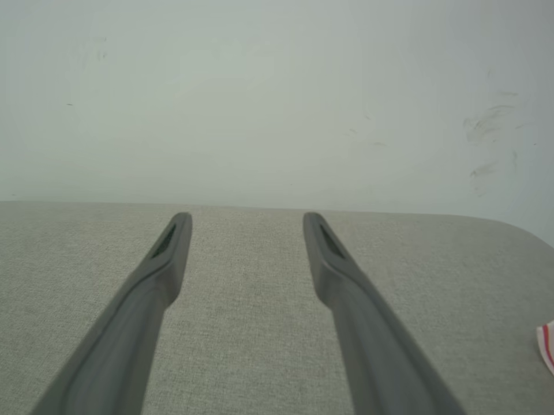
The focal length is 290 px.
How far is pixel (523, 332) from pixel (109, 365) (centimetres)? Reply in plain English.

The estimated distance from pixel (109, 365) to pixel (523, 332) is 34 cm.

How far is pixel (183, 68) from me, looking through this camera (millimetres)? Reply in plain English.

Relative to the camera, pixel (183, 68) sits at a depth of 529 mm.

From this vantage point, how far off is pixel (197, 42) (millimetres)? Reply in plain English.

In this image, the depth of pixel (197, 42) is roughly 510 mm.

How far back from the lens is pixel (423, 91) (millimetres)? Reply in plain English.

Seen from the camera, pixel (423, 91) lies at a depth of 531 mm.

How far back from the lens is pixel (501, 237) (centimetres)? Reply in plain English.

The camera is separated from pixel (501, 237) by 41 cm.

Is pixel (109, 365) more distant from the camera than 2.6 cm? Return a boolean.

True

